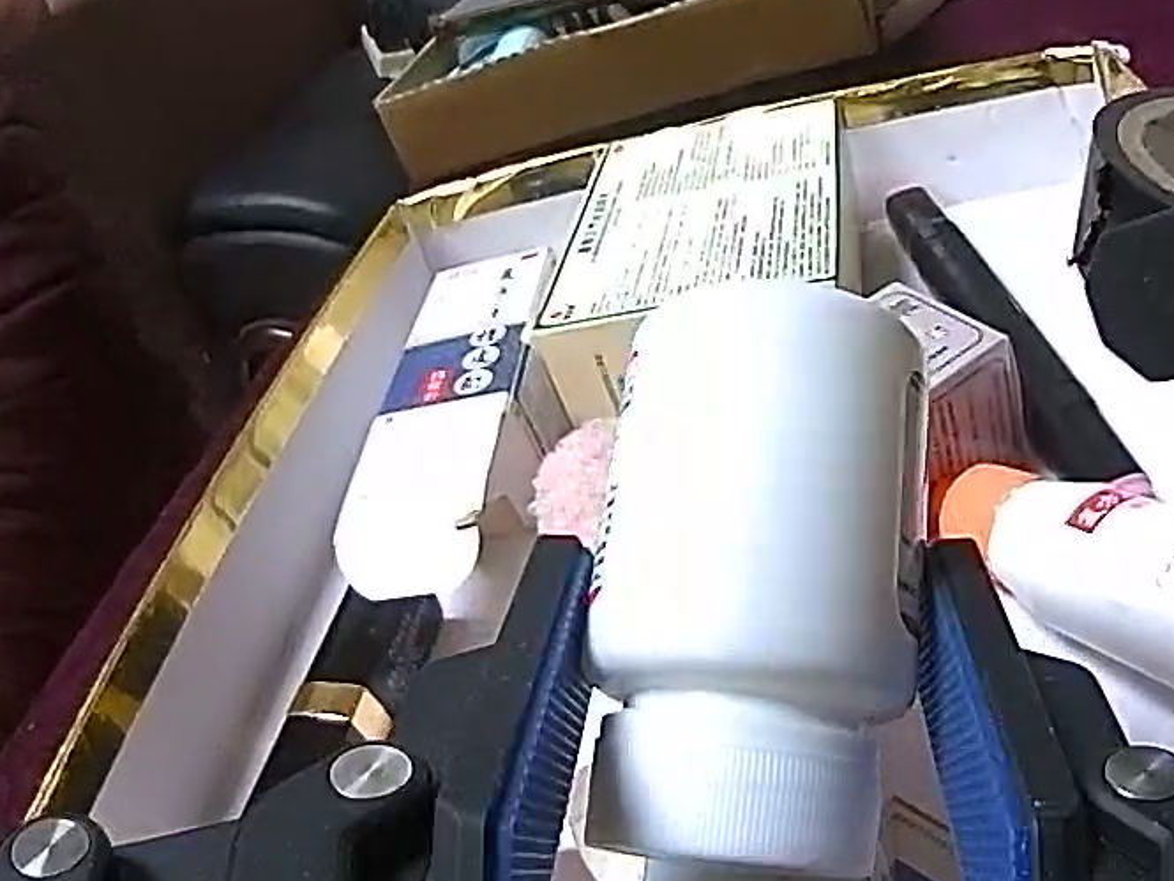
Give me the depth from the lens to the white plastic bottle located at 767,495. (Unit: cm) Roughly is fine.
The white plastic bottle located at 767,495 sits about 10 centimetres away.

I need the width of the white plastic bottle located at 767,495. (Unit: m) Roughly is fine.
Roughly 0.03 metres.

